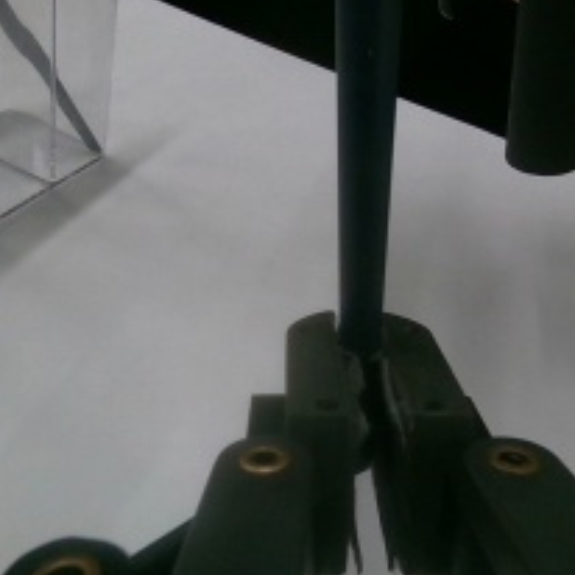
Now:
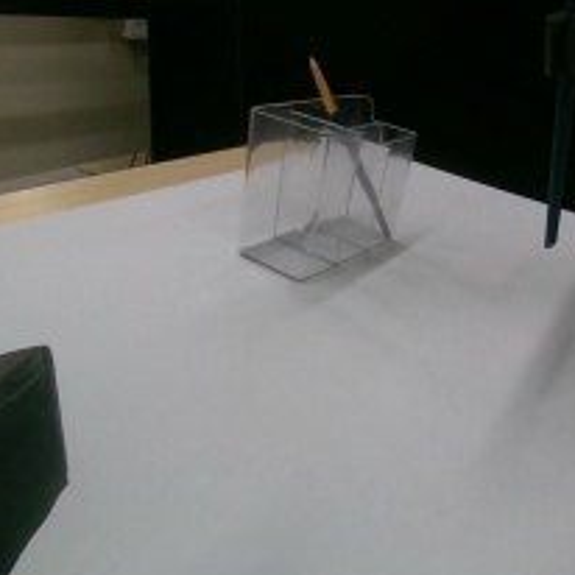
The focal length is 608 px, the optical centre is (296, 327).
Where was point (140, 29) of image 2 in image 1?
out of view
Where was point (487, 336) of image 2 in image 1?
[249, 365]
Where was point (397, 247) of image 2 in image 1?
[112, 171]
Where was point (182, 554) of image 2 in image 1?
out of view
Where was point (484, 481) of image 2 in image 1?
out of view
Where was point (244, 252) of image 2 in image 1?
out of view
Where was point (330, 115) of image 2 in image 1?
out of view
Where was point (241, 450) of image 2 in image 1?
out of view
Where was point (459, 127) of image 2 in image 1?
out of view
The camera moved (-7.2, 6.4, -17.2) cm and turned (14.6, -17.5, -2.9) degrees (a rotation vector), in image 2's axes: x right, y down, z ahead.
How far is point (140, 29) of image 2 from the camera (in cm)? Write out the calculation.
In image 1: out of view, so can't triangulate
Depth ~ 172.3 cm
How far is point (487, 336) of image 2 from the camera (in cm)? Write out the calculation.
In image 1: (249, 365)
Lens distortion: small
With the camera's turn undone = (249, 365) rotated by (-14.6, 17.5, 2.9) degrees = (434, 533)
Shift in y = 533 - 336 = 197 px
Pixels from centre = 533 - 327 = 206 px
Depth = (focal length * move down - pixels from centre * move ahead) / shift = (608 * 6.4 - 206 * (-17.2)) / 197 = (3891.2 - (-3543.2)) / 197 = 7434.4 / 197 = 37.7 cm
